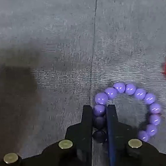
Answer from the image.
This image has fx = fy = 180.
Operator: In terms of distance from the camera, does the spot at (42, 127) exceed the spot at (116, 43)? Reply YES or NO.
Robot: NO
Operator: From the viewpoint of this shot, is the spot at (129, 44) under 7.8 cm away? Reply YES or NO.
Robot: NO
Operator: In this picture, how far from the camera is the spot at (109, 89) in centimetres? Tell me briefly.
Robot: The camera is 14.1 cm from the spot at (109, 89).
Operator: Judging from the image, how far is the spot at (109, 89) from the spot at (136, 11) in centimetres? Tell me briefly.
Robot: About 10.7 cm apart.
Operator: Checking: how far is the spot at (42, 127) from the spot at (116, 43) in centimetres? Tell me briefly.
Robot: Straight line: 10.4 cm.
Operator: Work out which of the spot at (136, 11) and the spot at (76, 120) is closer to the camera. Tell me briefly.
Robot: Closer: the spot at (76, 120)
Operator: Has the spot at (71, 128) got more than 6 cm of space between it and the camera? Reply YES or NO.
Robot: YES
